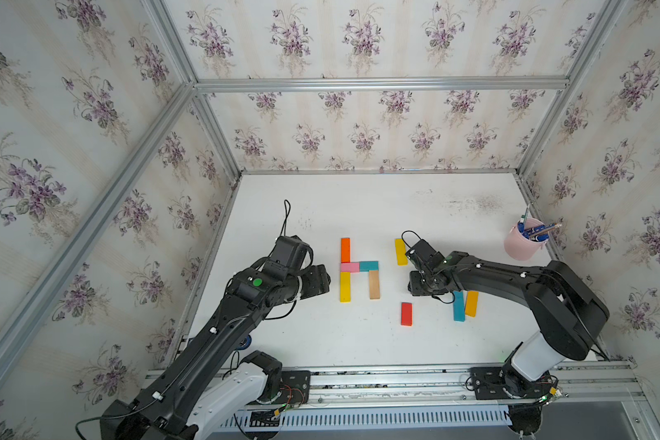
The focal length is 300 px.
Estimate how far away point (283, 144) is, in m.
1.169
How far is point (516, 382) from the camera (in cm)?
65.5
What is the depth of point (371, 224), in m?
1.048
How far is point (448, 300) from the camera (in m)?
0.893
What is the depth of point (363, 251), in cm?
99.5
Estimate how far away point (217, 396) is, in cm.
52.8
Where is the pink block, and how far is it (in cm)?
(344, 266), 96.3 cm
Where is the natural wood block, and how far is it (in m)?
(374, 279), 0.925 m
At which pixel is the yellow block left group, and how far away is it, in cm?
(345, 277), 93.3 cm
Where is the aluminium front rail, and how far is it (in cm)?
(582, 382), 77.2 cm
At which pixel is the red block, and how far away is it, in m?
(406, 308), 0.869 m
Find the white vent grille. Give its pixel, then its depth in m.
(233, 419), 0.703 m
